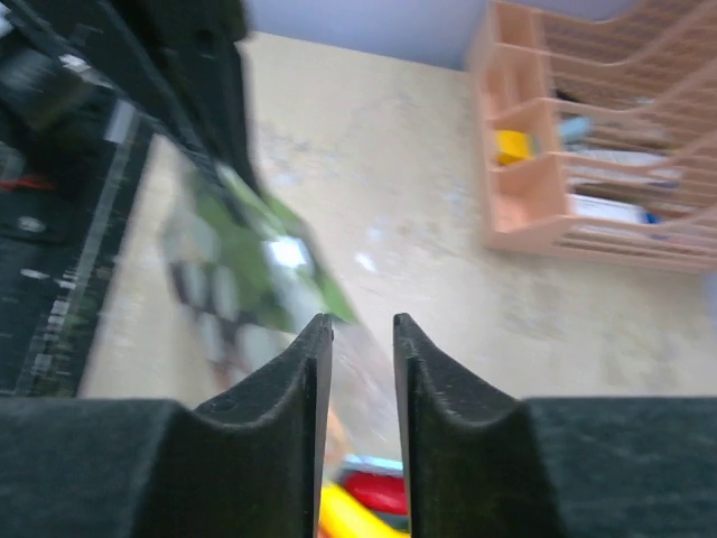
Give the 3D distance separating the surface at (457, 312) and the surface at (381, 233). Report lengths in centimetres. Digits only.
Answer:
12.3
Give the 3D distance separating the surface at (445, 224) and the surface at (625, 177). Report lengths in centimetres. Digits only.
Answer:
22.3
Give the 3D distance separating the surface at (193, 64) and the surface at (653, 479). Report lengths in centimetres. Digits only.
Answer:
16.5
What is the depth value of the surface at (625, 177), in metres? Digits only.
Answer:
0.521
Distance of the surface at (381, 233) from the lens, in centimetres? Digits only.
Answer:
50.6
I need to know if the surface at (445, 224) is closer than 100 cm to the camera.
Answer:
yes
